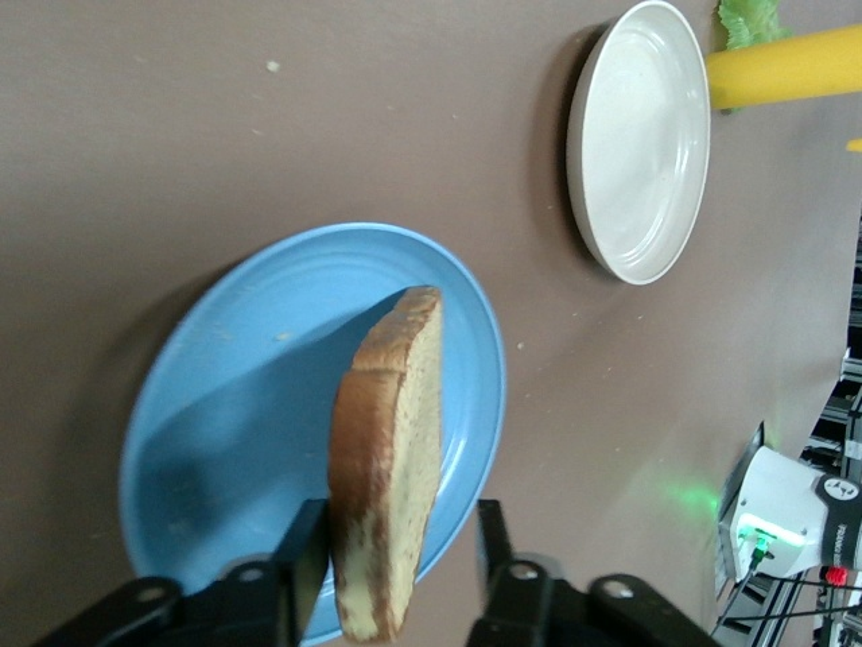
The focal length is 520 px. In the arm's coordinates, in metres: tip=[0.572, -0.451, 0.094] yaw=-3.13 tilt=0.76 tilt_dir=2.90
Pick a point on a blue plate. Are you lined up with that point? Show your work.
Blue plate: at (217, 445)
Where the gripper would land, going straight down: (394, 521)
Offset right in the picture ≈ -0.023 m
Offset up in the picture ≈ 0.001 m
Picture right, in the arm's axes = (cos(yaw), sin(yaw)) = (cos(-3.13), sin(-3.13)) = (-1.000, -0.012)
Picture up, in the arm's axes = (-sin(yaw), cos(yaw)) = (0.012, -1.000)
Move = offset right * picture right + offset up * picture up = -0.023 * (-1.000, -0.012) + 0.001 * (0.012, -1.000) = (0.023, -0.001) m
New position = tip + move = (0.572, -0.451) + (0.023, -0.001) = (0.595, -0.452) m
Length of the move = sqrt(0.023^2 + (-0.001)^2) = 0.023 m
Lined up (within 0.02 m)? 0.023 >= 0.02, so no
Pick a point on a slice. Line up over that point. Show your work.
Slice: at (388, 460)
Where the gripper would land, going straight down: (394, 521)
Offset right in the picture ≈ -0.008 m
Offset up in the picture ≈ 0.028 m
Picture right, in the arm's axes = (cos(yaw), sin(yaw)) = (cos(-3.13), sin(-3.13)) = (-1.000, -0.012)
Picture up, in the arm's axes = (-sin(yaw), cos(yaw)) = (0.012, -1.000)
Move = offset right * picture right + offset up * picture up = -0.008 * (-1.000, -0.012) + 0.028 * (0.012, -1.000) = (0.008, -0.028) m
New position = tip + move = (0.572, -0.451) + (0.008, -0.028) = (0.580, -0.479) m
Length of the move = sqrt(0.008^2 + (-0.028)^2) = 0.029 m
Lined up before moving (within 0.02 m)? 0.029 >= 0.02, so no
